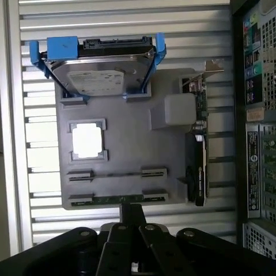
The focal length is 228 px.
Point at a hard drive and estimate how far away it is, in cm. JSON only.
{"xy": [97, 75], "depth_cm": 24.0}
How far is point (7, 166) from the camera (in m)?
0.355
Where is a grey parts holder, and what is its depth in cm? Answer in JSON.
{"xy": [128, 144], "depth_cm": 34.6}
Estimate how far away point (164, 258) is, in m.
0.079
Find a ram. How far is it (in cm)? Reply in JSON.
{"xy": [114, 198], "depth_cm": 34.5}
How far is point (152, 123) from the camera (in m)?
0.337
